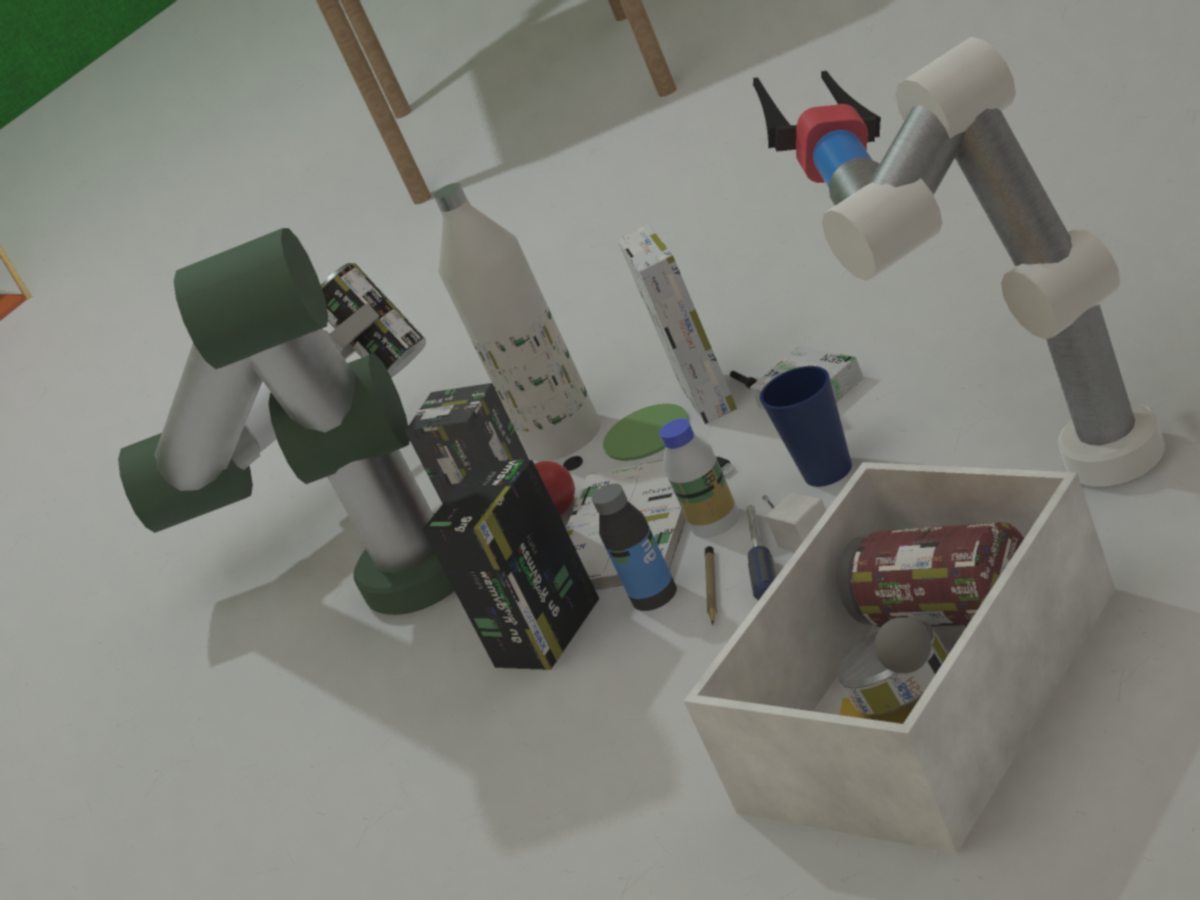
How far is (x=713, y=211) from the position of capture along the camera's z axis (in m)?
2.61

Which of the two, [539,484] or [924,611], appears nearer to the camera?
[924,611]

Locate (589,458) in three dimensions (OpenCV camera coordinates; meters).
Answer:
(-0.011, 0.009, 2.227)

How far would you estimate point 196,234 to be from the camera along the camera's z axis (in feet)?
10.68

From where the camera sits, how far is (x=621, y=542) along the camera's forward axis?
191.3 cm

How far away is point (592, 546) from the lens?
2.06 metres

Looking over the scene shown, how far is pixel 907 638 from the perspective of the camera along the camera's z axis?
1594 mm

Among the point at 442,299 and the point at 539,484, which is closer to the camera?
the point at 539,484

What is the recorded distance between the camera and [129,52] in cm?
429.8

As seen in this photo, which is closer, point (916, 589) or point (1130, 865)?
point (1130, 865)

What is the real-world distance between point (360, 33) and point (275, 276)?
58.67 inches

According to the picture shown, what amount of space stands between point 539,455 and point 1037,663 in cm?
76.1

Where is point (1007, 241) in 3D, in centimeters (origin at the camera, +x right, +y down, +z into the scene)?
(33.9, -17.4, 176.2)

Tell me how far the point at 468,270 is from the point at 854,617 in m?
0.61

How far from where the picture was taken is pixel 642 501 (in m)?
2.09

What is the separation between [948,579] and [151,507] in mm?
907

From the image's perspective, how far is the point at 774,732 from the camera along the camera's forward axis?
5.176ft
